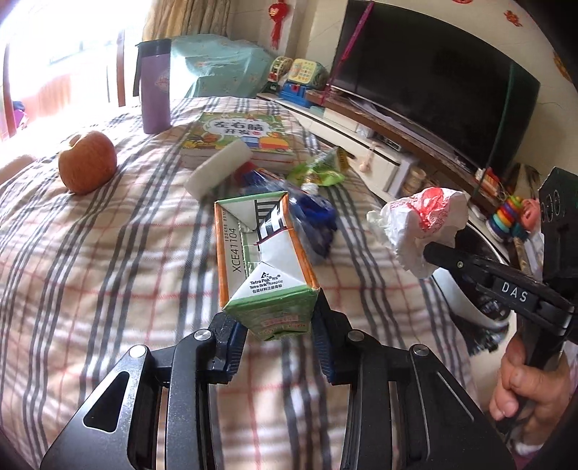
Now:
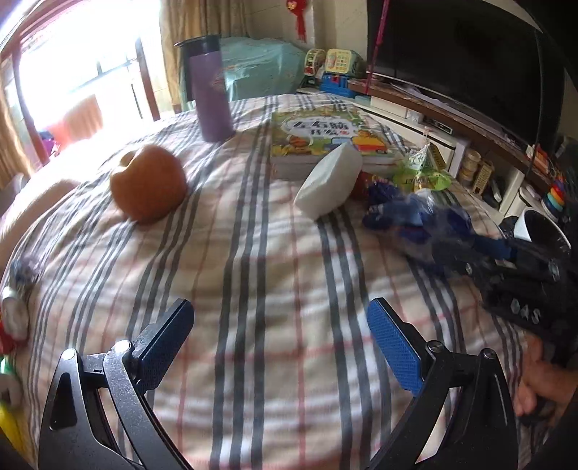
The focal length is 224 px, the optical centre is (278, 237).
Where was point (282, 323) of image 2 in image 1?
[149, 272]
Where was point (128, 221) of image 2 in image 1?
[68, 192]
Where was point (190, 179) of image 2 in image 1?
[120, 163]
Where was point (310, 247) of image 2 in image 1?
[185, 219]
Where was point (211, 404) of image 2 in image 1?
[90, 328]
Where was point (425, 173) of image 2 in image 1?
[317, 170]
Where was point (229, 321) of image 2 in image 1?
[114, 267]
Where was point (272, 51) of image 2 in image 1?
[242, 53]
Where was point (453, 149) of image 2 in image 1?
[398, 165]
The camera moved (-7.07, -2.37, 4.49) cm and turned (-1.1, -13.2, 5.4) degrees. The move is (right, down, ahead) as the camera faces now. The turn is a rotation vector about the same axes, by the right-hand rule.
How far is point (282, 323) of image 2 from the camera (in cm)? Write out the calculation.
In image 1: (149, 272)
Lens distortion: too large to triangulate
Depth by eye: about 14.6 cm
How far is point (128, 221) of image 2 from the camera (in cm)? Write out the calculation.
In image 1: (68, 192)
Lens distortion: too large to triangulate
Depth by eye: about 22.9 cm
